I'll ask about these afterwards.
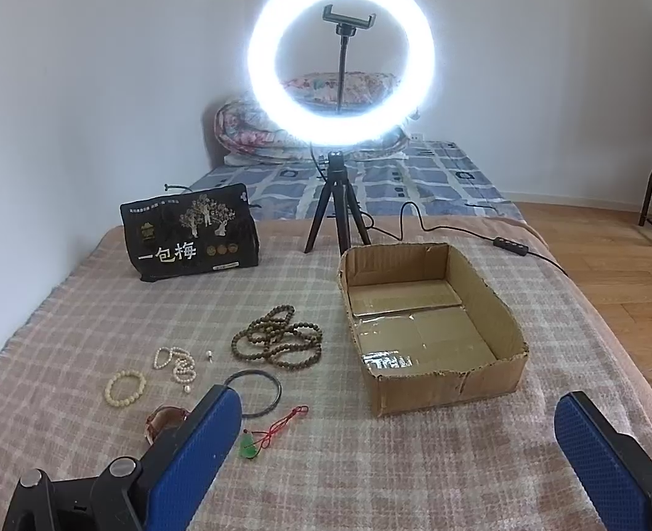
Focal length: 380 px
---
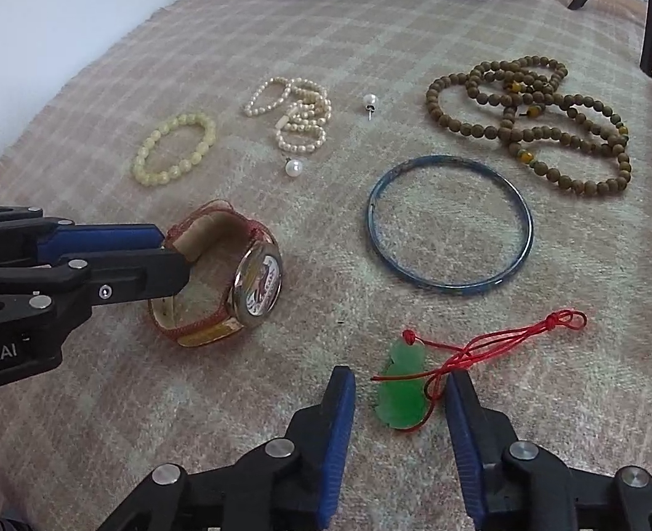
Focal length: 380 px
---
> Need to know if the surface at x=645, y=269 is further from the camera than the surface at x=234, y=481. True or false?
True.
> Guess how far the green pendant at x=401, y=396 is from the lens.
4.7 inches.
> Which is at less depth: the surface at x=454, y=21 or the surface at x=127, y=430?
The surface at x=127, y=430.
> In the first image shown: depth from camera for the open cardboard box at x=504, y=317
15.5 inches.
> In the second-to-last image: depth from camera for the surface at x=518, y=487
10.2 inches.
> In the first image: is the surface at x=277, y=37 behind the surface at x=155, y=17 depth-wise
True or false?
False.
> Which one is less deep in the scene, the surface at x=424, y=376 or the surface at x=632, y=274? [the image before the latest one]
The surface at x=424, y=376.
